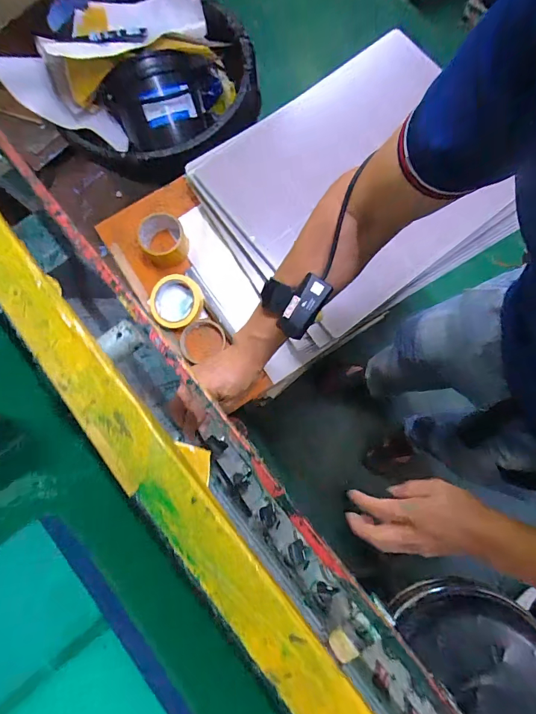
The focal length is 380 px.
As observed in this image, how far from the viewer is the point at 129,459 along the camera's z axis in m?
0.286

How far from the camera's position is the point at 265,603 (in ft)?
0.880

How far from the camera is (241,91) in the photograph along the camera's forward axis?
0.896m

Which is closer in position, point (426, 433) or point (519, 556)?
point (519, 556)

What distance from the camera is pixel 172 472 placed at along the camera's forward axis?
28.5 cm

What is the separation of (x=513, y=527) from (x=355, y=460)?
95.5cm

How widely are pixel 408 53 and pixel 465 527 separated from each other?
87.3 centimetres

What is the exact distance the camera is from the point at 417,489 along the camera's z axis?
45.1 centimetres

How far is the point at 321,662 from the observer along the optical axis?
10.37 inches

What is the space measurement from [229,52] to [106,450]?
3.532ft

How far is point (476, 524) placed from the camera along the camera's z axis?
1.322 ft

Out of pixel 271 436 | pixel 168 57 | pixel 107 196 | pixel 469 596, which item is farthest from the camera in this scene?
pixel 107 196

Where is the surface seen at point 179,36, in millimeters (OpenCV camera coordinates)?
(-196, -713, 842)

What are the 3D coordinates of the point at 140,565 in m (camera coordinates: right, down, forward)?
(-0.188, 0.308, 0.560)

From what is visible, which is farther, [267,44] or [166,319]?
[267,44]

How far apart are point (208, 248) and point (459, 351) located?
0.509 metres

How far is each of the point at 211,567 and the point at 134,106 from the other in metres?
0.988

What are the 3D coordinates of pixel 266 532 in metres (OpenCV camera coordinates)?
(-0.002, 0.229, 0.495)

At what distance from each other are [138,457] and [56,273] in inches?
11.91

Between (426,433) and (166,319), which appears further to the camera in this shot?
(426,433)

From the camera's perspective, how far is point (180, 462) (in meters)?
0.288

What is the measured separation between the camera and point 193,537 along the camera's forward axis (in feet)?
0.906

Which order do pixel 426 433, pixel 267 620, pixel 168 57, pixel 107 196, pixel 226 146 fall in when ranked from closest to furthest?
pixel 267 620, pixel 226 146, pixel 168 57, pixel 426 433, pixel 107 196
